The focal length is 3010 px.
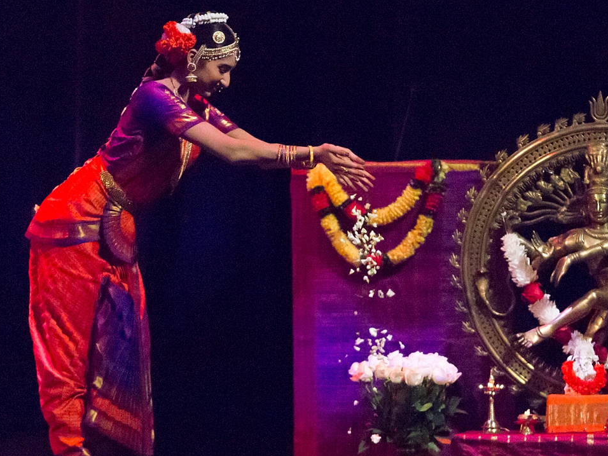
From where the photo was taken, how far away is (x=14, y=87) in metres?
15.5

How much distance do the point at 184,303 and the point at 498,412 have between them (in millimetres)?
4013

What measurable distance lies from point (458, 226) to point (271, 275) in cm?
381

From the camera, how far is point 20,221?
1579 cm

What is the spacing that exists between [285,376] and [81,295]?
5114 millimetres

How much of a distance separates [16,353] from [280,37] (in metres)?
2.37

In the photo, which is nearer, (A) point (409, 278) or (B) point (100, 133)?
(A) point (409, 278)

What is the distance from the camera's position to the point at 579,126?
11.7 meters

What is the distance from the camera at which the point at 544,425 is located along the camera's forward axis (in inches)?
455

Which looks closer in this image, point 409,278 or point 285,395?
point 409,278

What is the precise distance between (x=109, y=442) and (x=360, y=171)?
1427 mm

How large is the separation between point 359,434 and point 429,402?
787 mm

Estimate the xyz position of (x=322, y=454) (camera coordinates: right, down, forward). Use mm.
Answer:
(71, 889, 11811)

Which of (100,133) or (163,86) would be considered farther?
(100,133)

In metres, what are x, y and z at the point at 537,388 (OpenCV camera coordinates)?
(0.90, 0.62, 11.64)

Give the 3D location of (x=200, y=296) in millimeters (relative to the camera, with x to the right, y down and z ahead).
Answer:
(-536, 351, 15526)

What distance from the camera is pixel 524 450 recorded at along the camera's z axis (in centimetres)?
1091

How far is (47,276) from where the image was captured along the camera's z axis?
10657 mm

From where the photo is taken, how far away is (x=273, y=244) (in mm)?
15413

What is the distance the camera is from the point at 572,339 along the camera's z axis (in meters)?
11.7

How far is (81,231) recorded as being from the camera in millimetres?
10648
